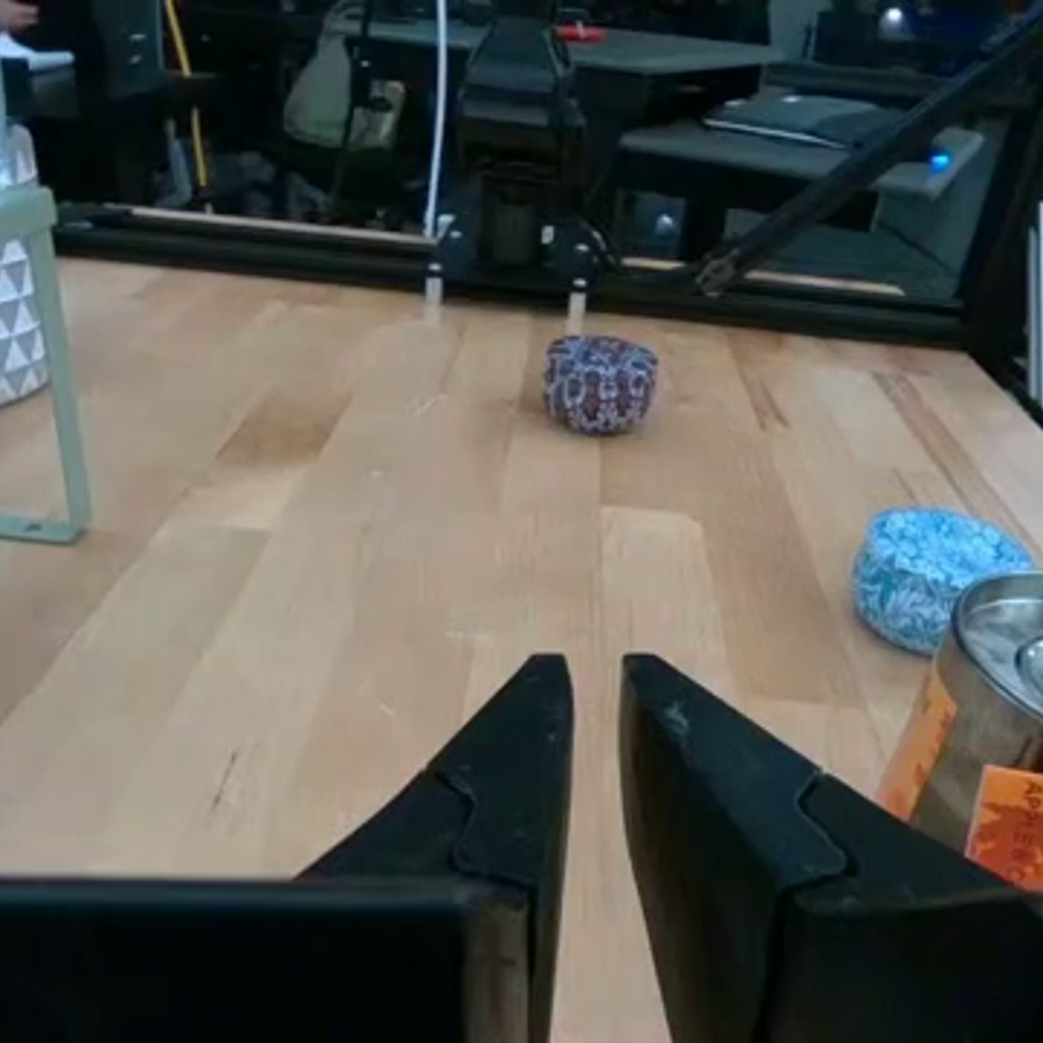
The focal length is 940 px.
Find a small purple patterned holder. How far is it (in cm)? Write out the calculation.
Position in the image: (598, 366)
Endpoints: (546, 385), (656, 385)
Apparent size = 656 − 546 = 110 px
Physical size ≈ 6.0 cm
Depth = focal length × physical size ÷ apparent size = 940 × 6.0 ÷ 110 = 51.3 cm
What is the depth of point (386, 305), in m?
0.707
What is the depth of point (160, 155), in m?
2.363
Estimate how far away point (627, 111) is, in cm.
113.5
